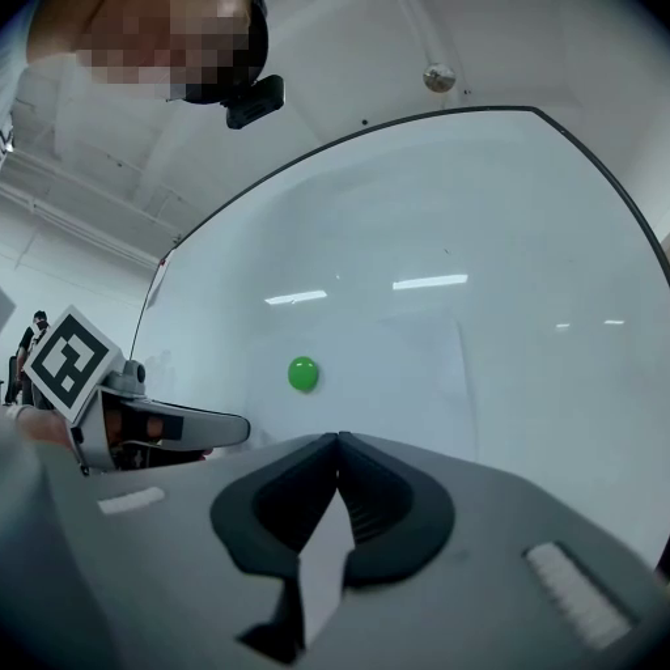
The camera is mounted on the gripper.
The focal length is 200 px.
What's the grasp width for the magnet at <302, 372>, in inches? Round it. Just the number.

1

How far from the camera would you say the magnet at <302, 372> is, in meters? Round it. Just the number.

0.17

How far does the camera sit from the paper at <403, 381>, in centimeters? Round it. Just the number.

14

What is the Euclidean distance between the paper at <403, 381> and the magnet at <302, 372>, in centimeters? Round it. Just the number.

8

